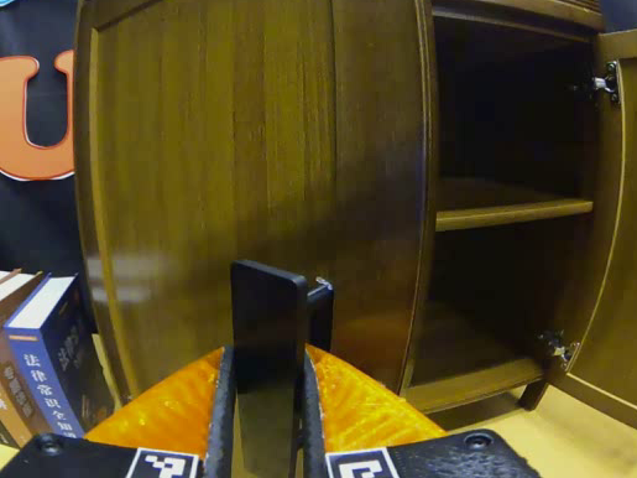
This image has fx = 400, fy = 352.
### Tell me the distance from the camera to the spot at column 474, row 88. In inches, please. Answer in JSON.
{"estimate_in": 25.7}

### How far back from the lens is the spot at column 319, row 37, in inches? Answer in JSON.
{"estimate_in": 5.2}

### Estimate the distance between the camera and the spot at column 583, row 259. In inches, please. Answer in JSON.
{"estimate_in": 17.3}

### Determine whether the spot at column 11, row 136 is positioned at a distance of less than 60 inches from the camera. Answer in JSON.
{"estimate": true}

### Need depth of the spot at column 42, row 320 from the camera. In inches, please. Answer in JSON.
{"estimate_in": 12.9}

